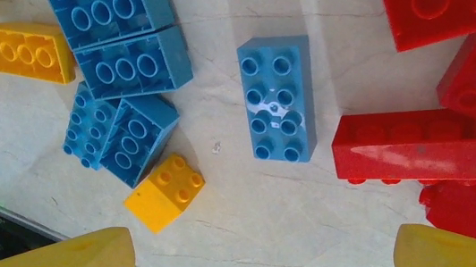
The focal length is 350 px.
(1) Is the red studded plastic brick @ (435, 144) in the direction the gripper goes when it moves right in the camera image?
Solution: Yes.
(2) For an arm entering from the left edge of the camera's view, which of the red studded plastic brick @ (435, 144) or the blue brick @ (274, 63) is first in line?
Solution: The blue brick.
